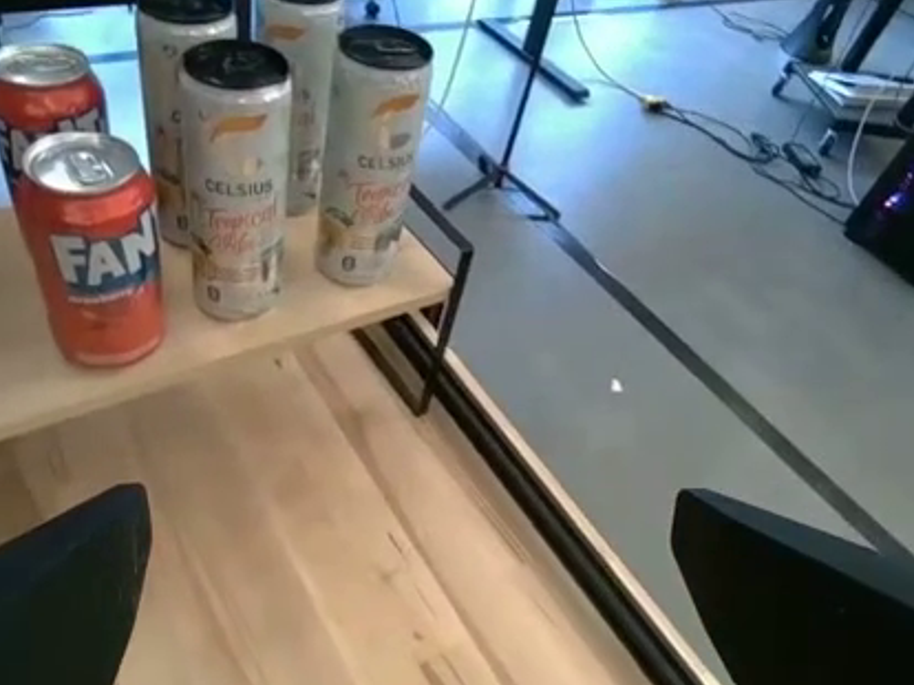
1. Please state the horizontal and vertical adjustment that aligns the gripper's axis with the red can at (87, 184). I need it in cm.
left by 13.9cm / up by 3.0cm
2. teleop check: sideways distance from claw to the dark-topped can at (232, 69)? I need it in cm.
left by 7.5cm
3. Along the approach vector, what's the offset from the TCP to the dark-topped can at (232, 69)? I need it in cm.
about 29.2cm
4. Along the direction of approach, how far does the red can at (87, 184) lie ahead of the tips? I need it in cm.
about 25.0cm
